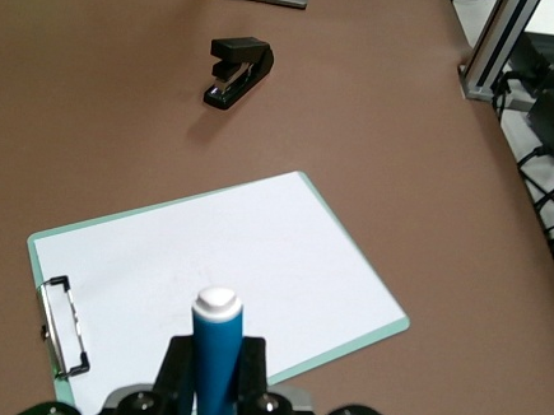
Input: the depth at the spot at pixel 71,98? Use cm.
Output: 62.2 centimeters
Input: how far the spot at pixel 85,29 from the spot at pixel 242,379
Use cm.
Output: 74.5 centimeters
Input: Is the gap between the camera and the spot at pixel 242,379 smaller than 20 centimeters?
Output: yes
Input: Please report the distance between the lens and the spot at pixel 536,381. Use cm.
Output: 45.5 centimeters
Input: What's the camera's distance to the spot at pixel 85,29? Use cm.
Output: 74.0 centimeters
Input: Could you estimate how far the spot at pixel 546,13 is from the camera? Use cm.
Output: 107.1 centimeters
